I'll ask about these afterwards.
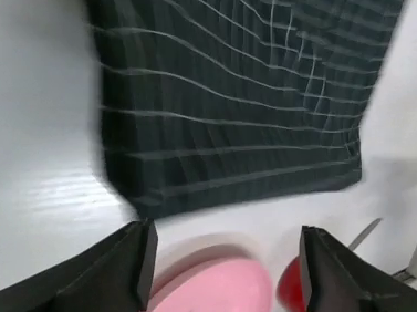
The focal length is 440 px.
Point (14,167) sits 0.275 m from the camera.
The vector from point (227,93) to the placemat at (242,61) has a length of 0.028 m.
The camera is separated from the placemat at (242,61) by 0.349 m.
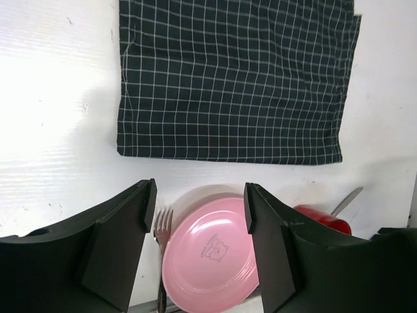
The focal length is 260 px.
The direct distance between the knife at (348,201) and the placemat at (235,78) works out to 0.380 m.
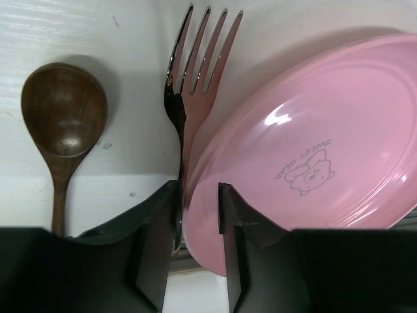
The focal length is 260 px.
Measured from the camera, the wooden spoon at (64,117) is 0.103 m away.
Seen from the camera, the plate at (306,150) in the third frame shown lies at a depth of 0.161 m.
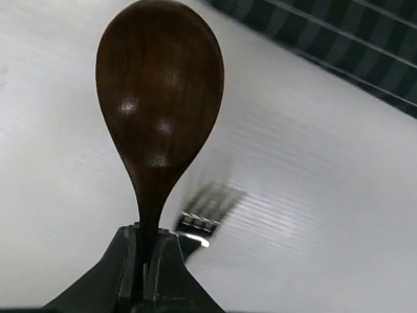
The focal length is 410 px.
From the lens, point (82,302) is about 0.077 m away.
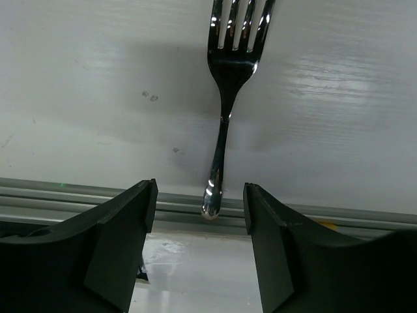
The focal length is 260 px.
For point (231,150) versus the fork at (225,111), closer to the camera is the fork at (225,111).
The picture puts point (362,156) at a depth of 0.162 m.
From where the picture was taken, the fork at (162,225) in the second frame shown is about 0.378 m away.
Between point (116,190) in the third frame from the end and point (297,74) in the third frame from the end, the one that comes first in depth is point (297,74) in the third frame from the end.
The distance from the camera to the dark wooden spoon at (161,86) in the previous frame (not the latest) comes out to 0.111 m.
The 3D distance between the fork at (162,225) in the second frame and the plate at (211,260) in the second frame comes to 0.113 m.
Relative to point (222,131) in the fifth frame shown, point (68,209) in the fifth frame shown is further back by 0.070 m.
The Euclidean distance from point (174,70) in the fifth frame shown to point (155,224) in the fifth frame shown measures 0.143 m.
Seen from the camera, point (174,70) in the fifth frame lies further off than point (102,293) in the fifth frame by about 0.049 m.
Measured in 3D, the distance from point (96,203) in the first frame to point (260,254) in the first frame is 0.228 m.
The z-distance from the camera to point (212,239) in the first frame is 0.421 m.
